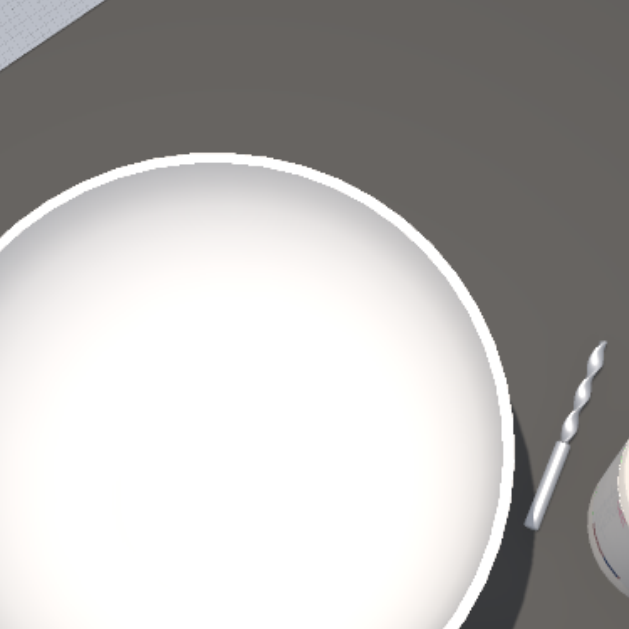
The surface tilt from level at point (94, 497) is 47 degrees.
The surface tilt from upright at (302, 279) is 32 degrees.
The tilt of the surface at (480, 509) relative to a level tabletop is 73 degrees.
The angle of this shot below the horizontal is 74 degrees.
